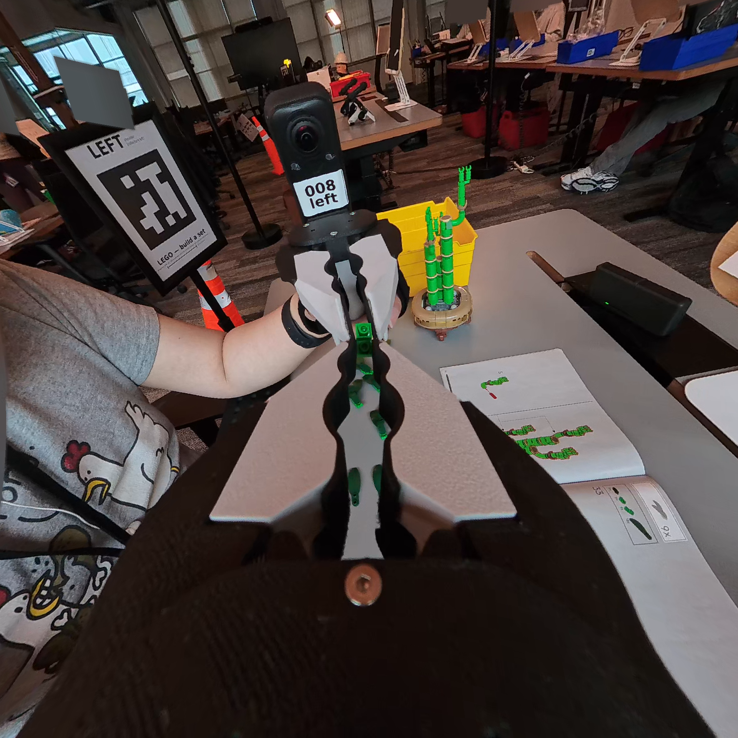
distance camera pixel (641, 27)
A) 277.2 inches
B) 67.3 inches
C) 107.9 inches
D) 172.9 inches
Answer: B
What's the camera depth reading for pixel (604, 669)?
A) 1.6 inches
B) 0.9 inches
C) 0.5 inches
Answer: A
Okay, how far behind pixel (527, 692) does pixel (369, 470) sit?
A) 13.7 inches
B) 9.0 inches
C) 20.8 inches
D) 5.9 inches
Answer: A
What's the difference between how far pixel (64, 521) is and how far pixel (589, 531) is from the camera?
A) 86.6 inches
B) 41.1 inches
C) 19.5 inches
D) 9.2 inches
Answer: D
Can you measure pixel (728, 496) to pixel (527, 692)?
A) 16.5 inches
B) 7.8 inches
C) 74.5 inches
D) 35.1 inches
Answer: A
